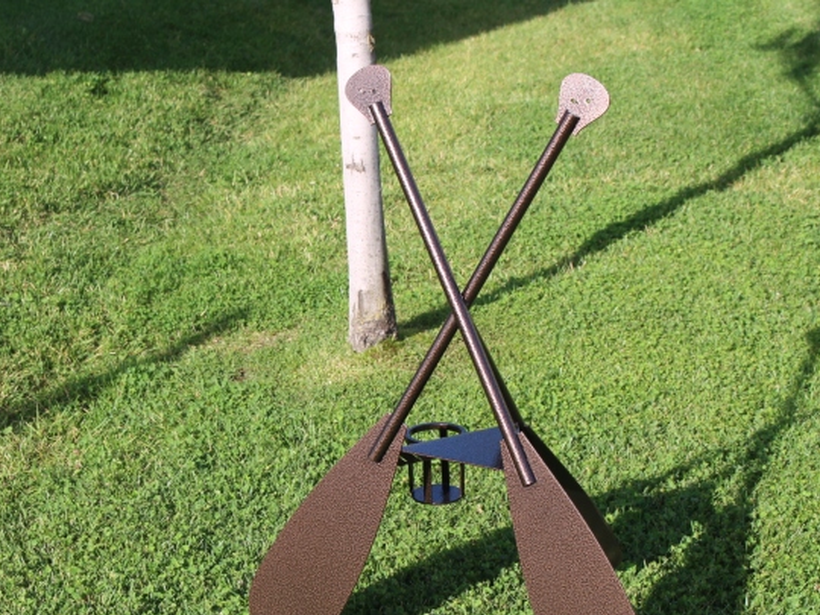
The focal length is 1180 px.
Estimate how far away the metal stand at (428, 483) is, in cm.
368.4
